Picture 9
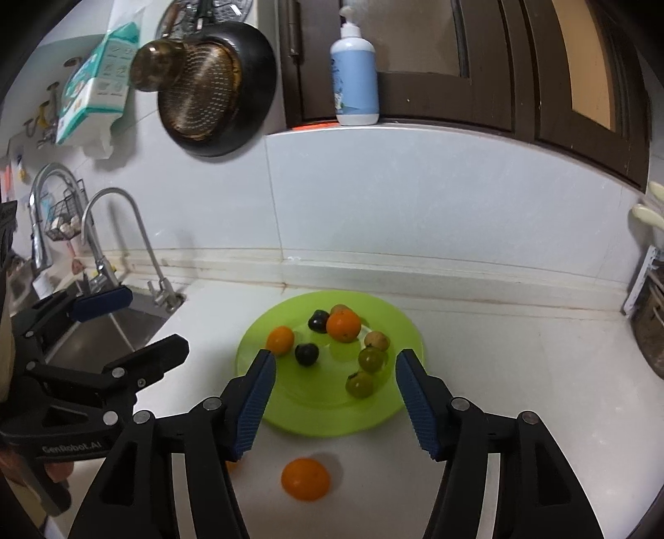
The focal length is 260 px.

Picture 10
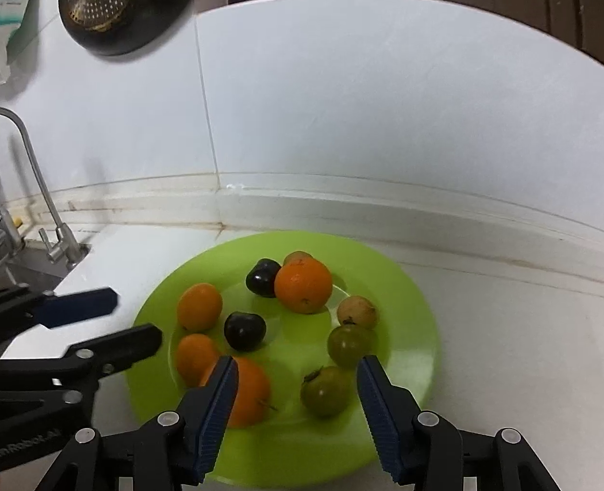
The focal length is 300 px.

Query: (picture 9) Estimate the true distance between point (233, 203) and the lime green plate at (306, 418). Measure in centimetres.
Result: Best guess: 33.7 cm.
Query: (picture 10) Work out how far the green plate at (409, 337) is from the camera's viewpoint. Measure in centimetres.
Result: 18.0 cm, roughly.
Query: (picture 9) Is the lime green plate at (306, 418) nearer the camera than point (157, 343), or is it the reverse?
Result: Point (157, 343) sits closer.
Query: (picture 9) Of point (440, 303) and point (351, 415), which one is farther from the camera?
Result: It's point (440, 303).
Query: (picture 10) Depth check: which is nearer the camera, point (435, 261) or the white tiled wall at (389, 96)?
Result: The white tiled wall at (389, 96), it seems.
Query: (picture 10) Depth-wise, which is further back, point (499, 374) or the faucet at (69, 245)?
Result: The faucet at (69, 245) is more distant.
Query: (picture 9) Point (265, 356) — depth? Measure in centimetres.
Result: That's 10.8 cm.
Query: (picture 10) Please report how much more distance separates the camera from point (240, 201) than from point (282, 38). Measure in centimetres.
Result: Around 9.7 cm deeper.
